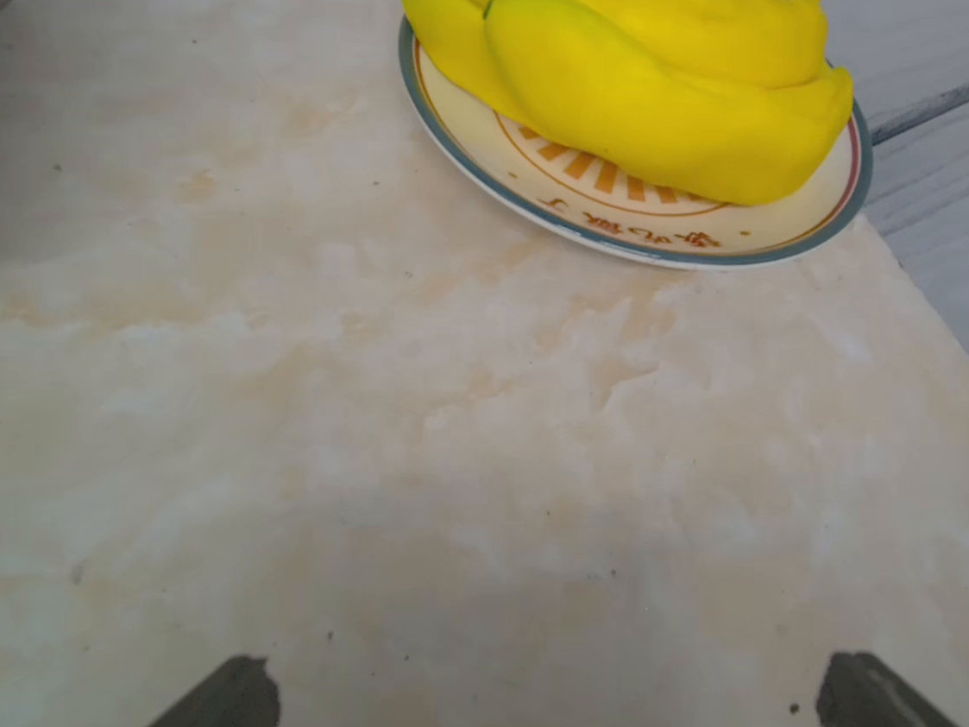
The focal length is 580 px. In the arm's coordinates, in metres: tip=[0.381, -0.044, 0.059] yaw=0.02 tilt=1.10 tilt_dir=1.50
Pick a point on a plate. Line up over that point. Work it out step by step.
Plate: at (644, 222)
Going straight down, the gripper lands at: (522, 690)
Offset right in the image ≈ 0.037 m
Offset up in the image ≈ 0.130 m
Image right, in the arm's axes = (cos(yaw), sin(yaw)) = (cos(0.02), sin(0.02)) = (1.000, 0.020)
Image up, in the arm's axes = (-sin(yaw), cos(yaw)) = (-0.020, 1.000)
Move = offset right · image right + offset up · image up = 0.037 · (1.000, 0.020) + 0.130 · (-0.020, 1.000) = (0.034, 0.131) m
Goal = tip + move = (0.381, -0.044) + (0.034, 0.131) = (0.415, 0.087) m
Distance to move = √(0.034² + 0.131²) = 0.135 m
Lined up to begin with (within 0.02 m)? 0.135 ≥ 0.02, so no
